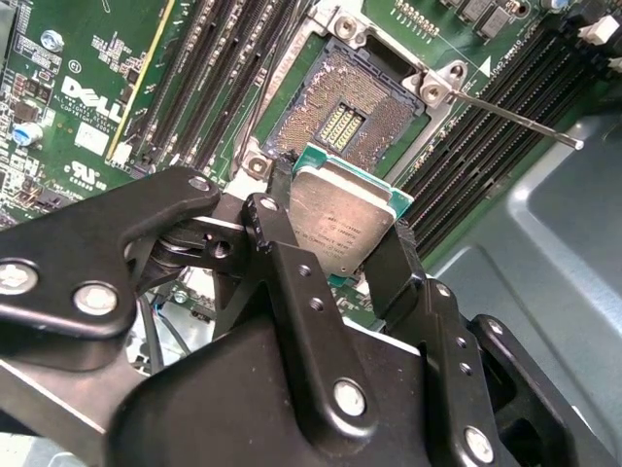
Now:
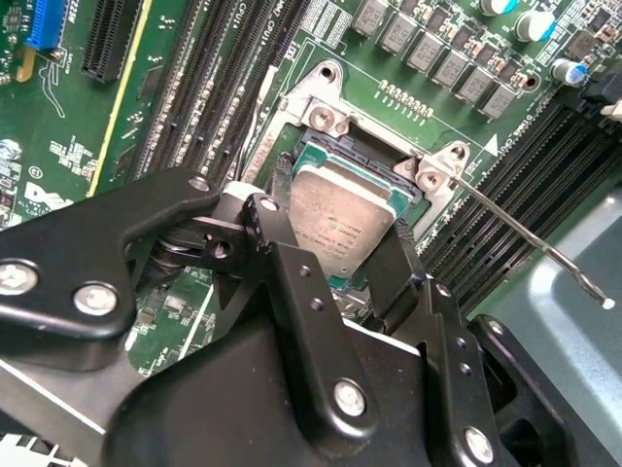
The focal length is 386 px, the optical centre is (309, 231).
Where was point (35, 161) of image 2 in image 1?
[76, 54]
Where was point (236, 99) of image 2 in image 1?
[270, 6]
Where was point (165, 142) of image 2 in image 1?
[201, 43]
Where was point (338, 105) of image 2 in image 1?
[360, 17]
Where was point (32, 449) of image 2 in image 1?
hidden
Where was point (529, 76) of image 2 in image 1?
[521, 3]
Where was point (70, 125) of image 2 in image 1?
[113, 21]
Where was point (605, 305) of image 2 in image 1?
[576, 147]
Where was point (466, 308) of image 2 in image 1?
[452, 223]
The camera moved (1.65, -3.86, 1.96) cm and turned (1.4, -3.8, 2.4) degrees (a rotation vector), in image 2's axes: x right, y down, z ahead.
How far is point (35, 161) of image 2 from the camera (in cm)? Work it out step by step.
Match in image 1: (76, 54)
Lens distortion: small
Without the rotation = (76, 54) rotated by (-1.4, 3.8, -2.4) degrees = (105, 80)
Disparity in y = 80 − 161 = -81 px
Pixels from centre = 80 − 231 = -151 px
Depth = (focal length × move down − pixels from centre × move ahead) ÷ disparity = (386 × (-3.86) − (-151) × 1.96) ÷ (-81) = (-1489.96 − (-295.96)) ÷ (-81) = -1194 ÷ (-81) = 14.7 cm
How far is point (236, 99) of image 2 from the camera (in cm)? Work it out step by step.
Match in image 1: (270, 6)
Lens distortion: small
Without the rotation = (270, 6) rotated by (-1.4, 3.8, -2.4) degrees = (287, 21)
Disparity in y = 21 − 99 = -78 px
Pixels from centre = 21 − 231 = -210 px
Depth = (focal length × move down − pixels from centre × move ahead) ÷ disparity = (386 × (-3.86) − (-210) × 1.96) ÷ (-78) = (-1489.96 − (-411.6)) ÷ (-78) = -1078.36 ÷ (-78) = 13.8 cm
